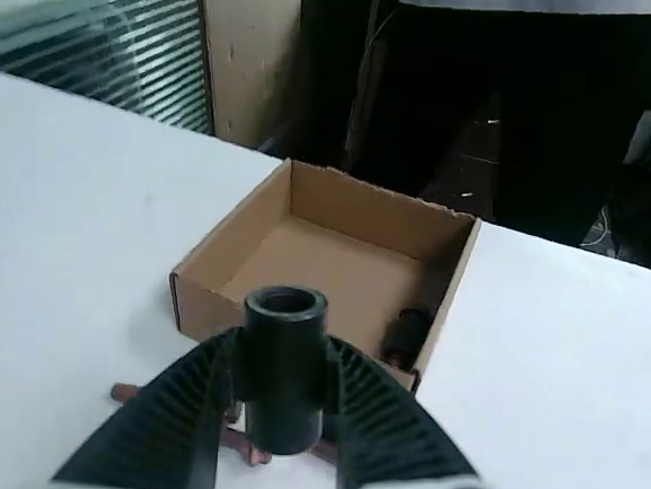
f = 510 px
How long is the black sleeve in actual size (centimeters)? Format: JSON
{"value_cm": 4.5}
Judging by the image, how wide do you think the black sleeve is (centimeters)? Format: JSON
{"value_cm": 2.6}
Is it the black sleeve or the box that's farther from the camera? Format: JSON
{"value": "box"}
